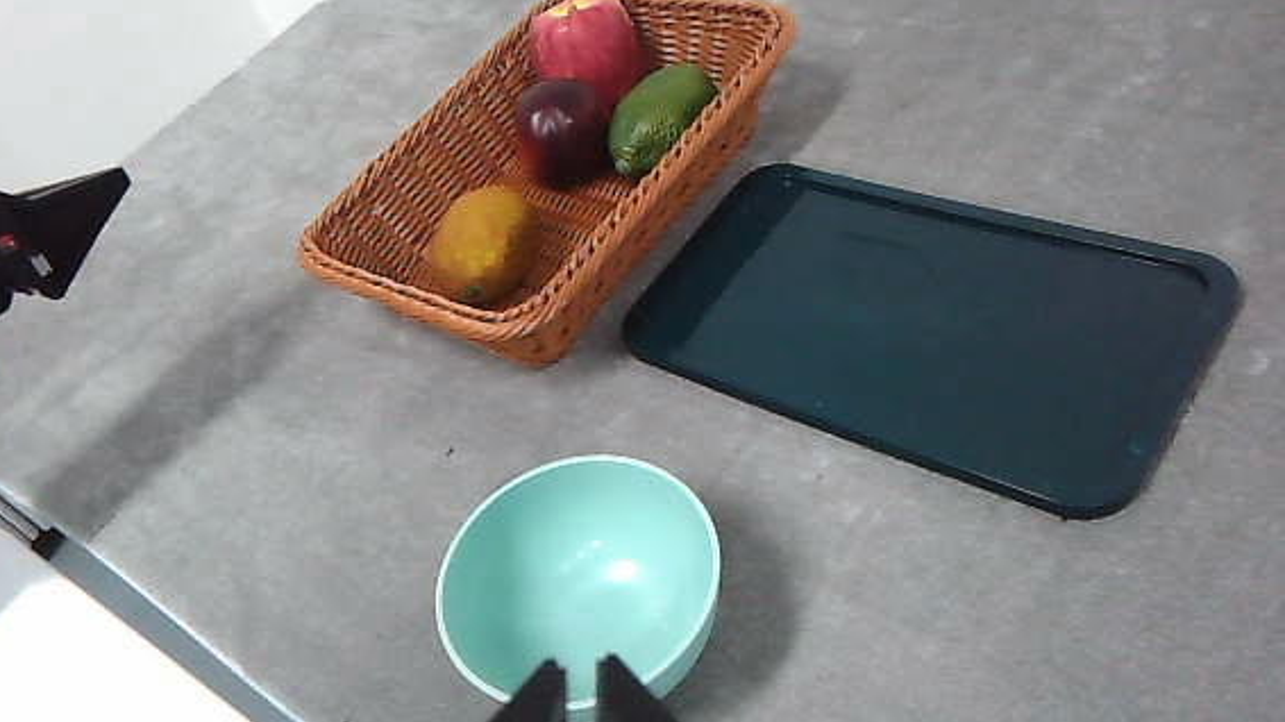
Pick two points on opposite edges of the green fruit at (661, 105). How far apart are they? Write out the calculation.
True span ≈ 7.3 cm
Edges: (613, 160), (696, 66)
Span in the image = √((696 − 613)² + (160 − 66)²) = 125 px
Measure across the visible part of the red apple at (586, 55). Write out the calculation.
True span ≈ 6.5 cm
Edges: (541, 78), (635, 31)
Span in the image = √((635 − 541)² + (78 − 31)²) = 105 px
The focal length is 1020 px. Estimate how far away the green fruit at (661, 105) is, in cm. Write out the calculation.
Depth = focal length × true span ÷ span in the image = 1020 × 7.3 ÷ 125 = 59.6 cm
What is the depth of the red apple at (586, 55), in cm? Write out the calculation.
Depth = focal length × true span ÷ span in the image = 1020 × 6.5 ÷ 105 = 63.1 cm
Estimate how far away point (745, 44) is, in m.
0.630
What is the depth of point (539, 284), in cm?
59.6
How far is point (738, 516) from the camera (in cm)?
47.6
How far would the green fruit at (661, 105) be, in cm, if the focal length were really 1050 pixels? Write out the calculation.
Depth = focal length × true span ÷ span in the image = 1050 × 7.3 ÷ 125 = 61.3 cm
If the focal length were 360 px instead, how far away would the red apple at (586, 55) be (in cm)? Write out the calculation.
Depth = focal length × true span ÷ span in the image = 360 × 6.5 ÷ 105 = 22.3 cm
